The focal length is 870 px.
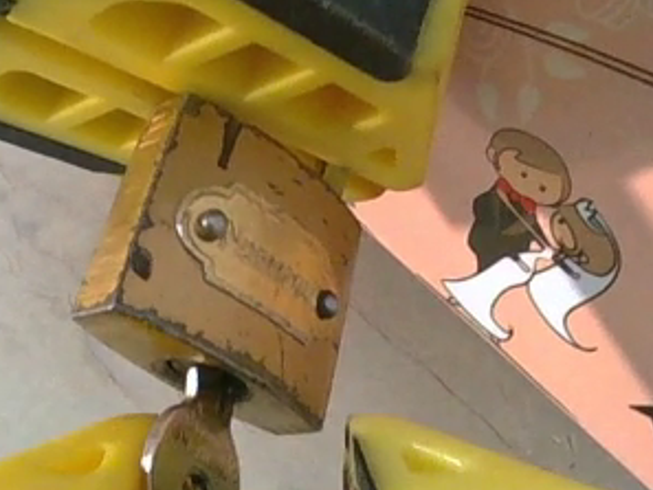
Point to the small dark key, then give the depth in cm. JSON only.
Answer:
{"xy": [190, 477], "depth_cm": 8.2}

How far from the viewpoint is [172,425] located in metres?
0.08

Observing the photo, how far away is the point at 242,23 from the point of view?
77 mm

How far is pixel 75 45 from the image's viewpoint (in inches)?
3.27

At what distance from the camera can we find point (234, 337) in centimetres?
8.8

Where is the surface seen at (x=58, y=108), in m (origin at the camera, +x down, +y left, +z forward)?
(-0.016, 0.032, 0.099)

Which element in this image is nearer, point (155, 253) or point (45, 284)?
point (155, 253)

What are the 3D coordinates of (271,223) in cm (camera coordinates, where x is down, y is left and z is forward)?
(-0.3, 0.6, 9.5)

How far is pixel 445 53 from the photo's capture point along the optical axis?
0.295 ft

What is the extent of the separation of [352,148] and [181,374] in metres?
0.03

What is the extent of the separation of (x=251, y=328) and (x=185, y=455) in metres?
0.01

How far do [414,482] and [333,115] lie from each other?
0.04m

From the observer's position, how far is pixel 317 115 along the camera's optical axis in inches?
3.75

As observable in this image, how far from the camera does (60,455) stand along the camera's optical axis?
0.08 meters

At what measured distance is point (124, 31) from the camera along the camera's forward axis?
0.08 m

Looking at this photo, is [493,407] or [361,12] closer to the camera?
[361,12]

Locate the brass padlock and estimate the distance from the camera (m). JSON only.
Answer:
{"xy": [223, 291], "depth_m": 0.089}

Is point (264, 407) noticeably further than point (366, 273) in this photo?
No
